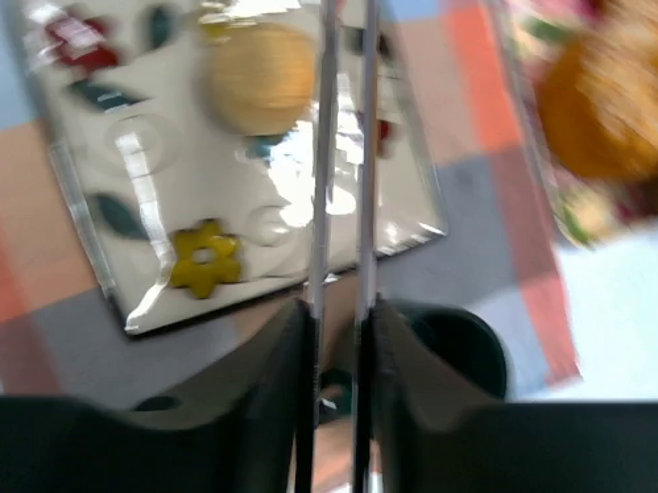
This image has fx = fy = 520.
Give the depth of the spot at pixel <375, 117> relative to the camera.
Options: 96.1 cm | 57.1 cm | 33.9 cm
33.9 cm
How far is the spot at pixel <474, 380> from me, looking through this camera?
Options: 29.8 cm | 20.6 cm
29.8 cm
How far away from the viewer does the spot at pixel <218, 309> sit?
Options: 59.6 cm | 31.8 cm | 17.0 cm
31.8 cm
What distance separates the spot at pixel <474, 380> from the spot at pixel <91, 376>?
Options: 22.6 cm | 42.6 cm
22.6 cm
Need depth of the spot at pixel <629, 74> from the camera.
Options: 10.1 cm | 31.1 cm | 21.4 cm | 14.7 cm
31.1 cm
How far are the spot at pixel <218, 309> and the spot at pixel <629, 74> from each other?
Options: 29.4 cm | 81.7 cm | 136.0 cm | 49.0 cm
29.4 cm
